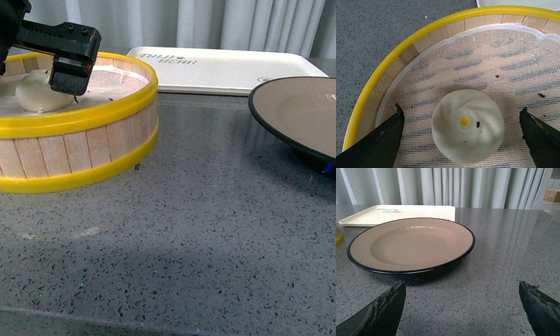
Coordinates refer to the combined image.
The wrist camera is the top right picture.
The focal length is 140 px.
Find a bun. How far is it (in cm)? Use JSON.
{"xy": [467, 131], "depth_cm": 9.3}
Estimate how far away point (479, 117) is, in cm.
9.5
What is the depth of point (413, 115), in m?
0.135
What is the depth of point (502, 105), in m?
0.128
